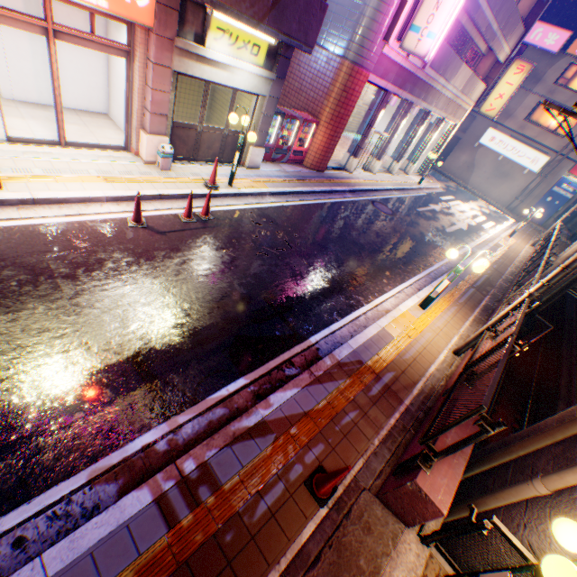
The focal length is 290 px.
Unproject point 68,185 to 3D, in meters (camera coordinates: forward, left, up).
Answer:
(6.84, 5.23, 2.45)

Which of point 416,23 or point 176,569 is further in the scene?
point 416,23

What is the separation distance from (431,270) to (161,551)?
11940mm

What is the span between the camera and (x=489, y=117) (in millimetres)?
20734

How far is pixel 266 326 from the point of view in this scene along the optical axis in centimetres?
630

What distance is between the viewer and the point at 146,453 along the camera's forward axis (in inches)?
152

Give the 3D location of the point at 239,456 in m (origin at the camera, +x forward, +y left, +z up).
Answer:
(4.08, 0.70, -2.38)

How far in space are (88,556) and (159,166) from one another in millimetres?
9136

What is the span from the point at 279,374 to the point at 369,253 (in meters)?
6.81

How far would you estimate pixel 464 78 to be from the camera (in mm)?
17672

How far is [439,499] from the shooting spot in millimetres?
3664

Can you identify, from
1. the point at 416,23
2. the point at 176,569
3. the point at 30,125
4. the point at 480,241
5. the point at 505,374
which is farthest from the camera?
the point at 505,374

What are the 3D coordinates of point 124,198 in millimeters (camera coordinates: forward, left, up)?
(7438, 4218, 2313)

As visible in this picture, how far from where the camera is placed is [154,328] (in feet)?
17.2

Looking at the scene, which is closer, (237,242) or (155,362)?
(155,362)

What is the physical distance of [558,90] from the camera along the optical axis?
25.0 metres

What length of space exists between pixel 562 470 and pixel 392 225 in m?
11.6

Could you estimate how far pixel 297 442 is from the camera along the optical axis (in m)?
4.53

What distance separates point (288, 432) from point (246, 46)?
10.2 m

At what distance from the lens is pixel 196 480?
12.1 feet

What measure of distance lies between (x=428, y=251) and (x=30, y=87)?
15.5 metres

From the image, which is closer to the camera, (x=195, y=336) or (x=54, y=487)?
(x=54, y=487)

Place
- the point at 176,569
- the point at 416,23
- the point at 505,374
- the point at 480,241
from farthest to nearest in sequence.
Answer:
the point at 505,374 → the point at 480,241 → the point at 416,23 → the point at 176,569
